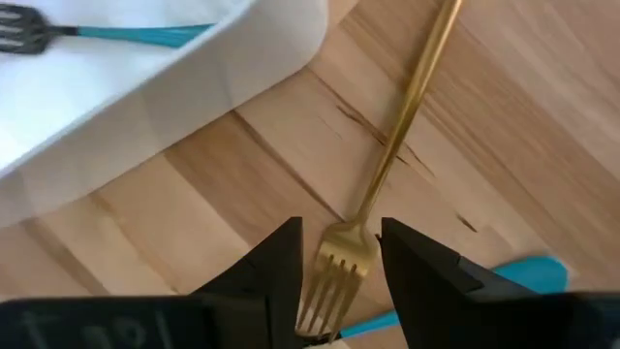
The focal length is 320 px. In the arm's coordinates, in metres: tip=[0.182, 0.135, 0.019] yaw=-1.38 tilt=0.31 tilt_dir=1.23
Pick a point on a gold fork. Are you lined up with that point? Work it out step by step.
Gold fork: pixel (388, 166)
Going straight down, the gripper lands at: (358, 202)
Gap right in the picture ≈ 0.012 m
Gap up in the picture ≈ 0.017 m
Picture right, in the arm's axes = (cos(yaw), sin(yaw)) = (cos(-1.38), sin(-1.38)) = (0.190, -0.982)
Picture up, in the arm's axes = (-sin(yaw), cos(yaw)) = (0.982, 0.190)
Move = gap right × picture right + gap up × picture up = 0.012 × (0.190, -0.982) + 0.017 × (0.982, 0.190) = (0.019, -0.009) m
Target = tip + move = (0.182, 0.135) + (0.019, -0.009) = (0.201, 0.126) m
Distance to move = √(0.019² + (-0.009)²) = 0.021 m
Lined up (within 0.02 m)? 0.021 ≥ 0.02, so no
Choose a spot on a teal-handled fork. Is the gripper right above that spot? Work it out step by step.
Teal-handled fork: pixel (107, 35)
Going straight down, the gripper lands at: (358, 202)
Gap right in the picture ≈ -0.119 m
Gap up in the picture ≈ 0.075 m
Picture right, in the arm's axes = (cos(yaw), sin(yaw)) = (cos(-1.38), sin(-1.38)) = (0.190, -0.982)
Picture up, in the arm's axes = (-sin(yaw), cos(yaw)) = (0.982, 0.190)
Move = gap right × picture right + gap up × picture up = -0.119 × (0.190, -0.982) + 0.075 × (0.982, 0.190) = (0.051, 0.131) m
Target = tip + move = (0.182, 0.135) + (0.051, 0.131) = (0.233, 0.266) m
Distance to move = √(0.051² + 0.131²) = 0.141 m
Lined up (within 0.02 m)? 0.141 ≥ 0.02, so no
